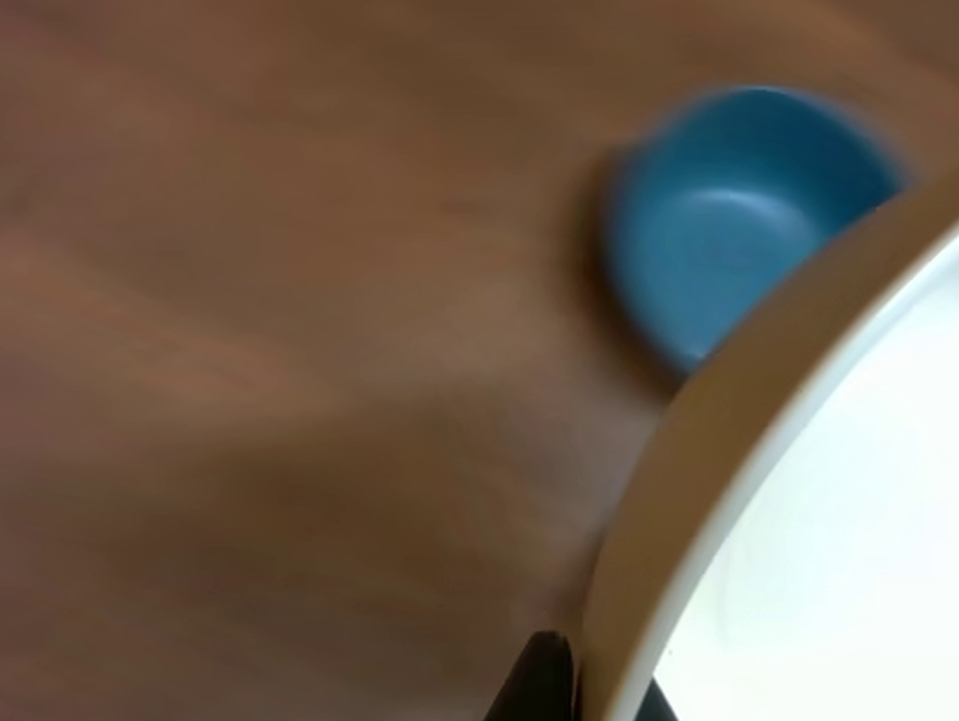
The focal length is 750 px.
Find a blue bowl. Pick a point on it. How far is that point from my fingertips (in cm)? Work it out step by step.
Where the fingertips would meet: at (579, 666), depth ≈ 9.5 cm
Blue bowl: at (758, 173), depth ≈ 42.4 cm
Ahead = object depth - fingertip depth = 42.4 - 9.5 = 32.9 cm
Right of the fingertips ≈ 9.8 cm
Down from the fingertips ≈ -16.4 cm
Total distance = √(ahead² + right² + down²) = √(32.9² + 9.8² + (-16.4)²) = 38.0 cm
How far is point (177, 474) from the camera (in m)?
0.342
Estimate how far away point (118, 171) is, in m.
0.361
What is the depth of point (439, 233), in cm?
39.1
